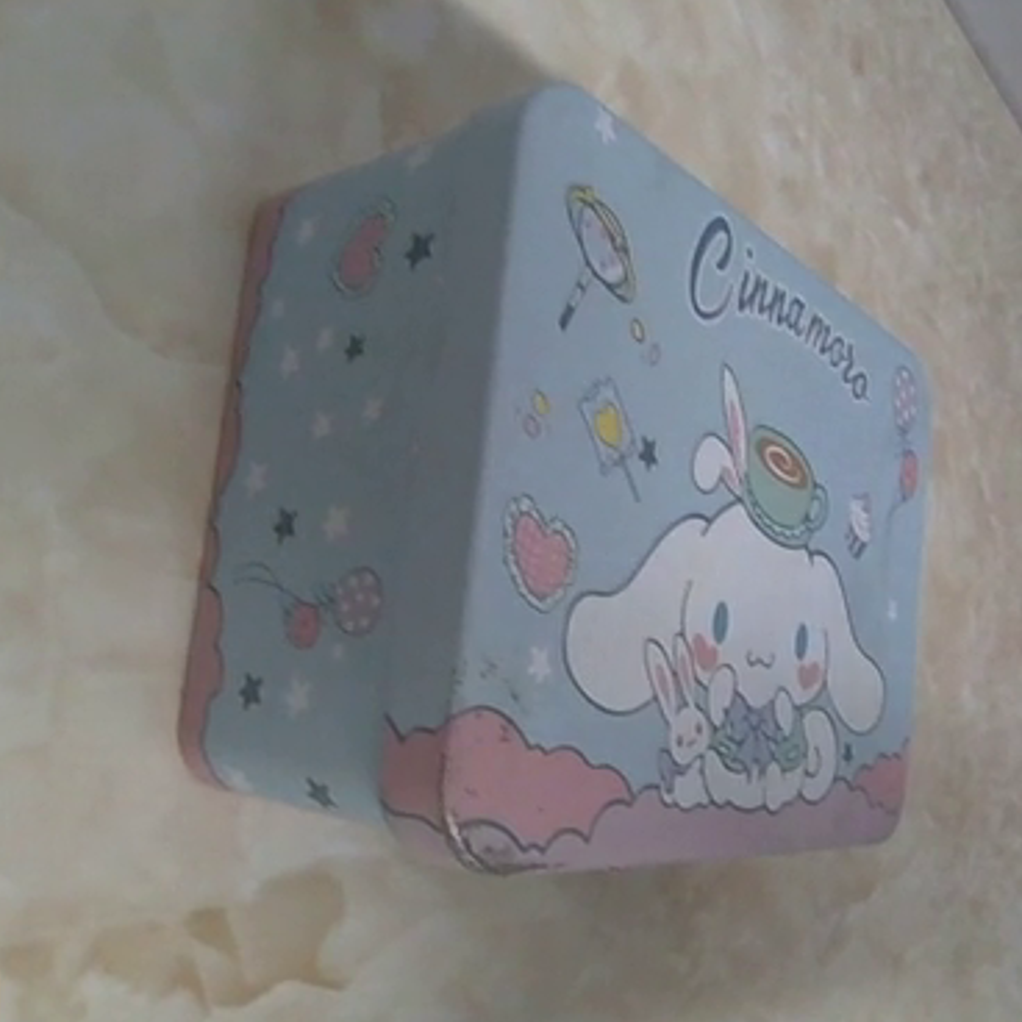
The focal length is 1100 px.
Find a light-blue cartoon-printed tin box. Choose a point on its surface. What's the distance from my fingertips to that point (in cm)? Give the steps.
Where the fingertips would meet: at (529, 954), depth: about 9.4 cm
Light-blue cartoon-printed tin box: at (559, 590), depth: about 17.7 cm
Forward = object depth - fingertip depth = 17.7 - 9.4 = 8.3 cm
Right of the fingertips: about 0.6 cm
Down from the fingertips: about -2.9 cm
Straight-line distance = sqrt(forward^2 + right^2 + down^2) = sqrt(8.3^2 + 0.6^2 + (-2.9)^2) = 8.8 cm
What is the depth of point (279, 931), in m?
0.226
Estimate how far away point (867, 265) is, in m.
0.450
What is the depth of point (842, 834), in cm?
25.7
